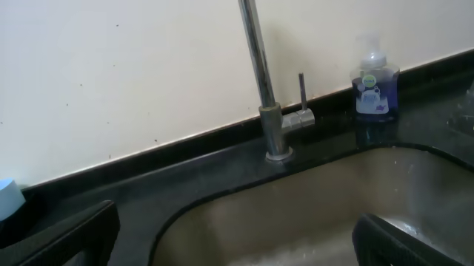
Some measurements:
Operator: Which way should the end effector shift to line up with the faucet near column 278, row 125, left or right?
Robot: right
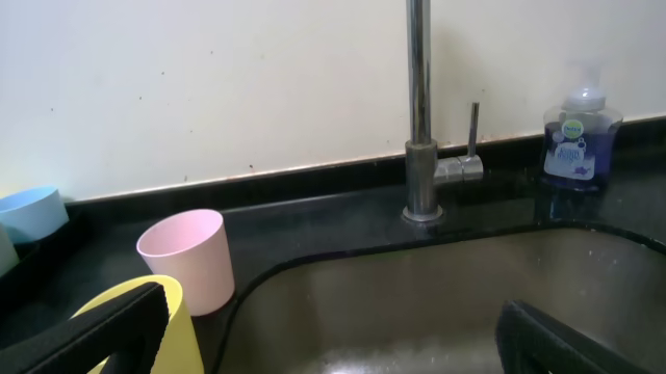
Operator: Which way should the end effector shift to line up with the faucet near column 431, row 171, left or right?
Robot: right
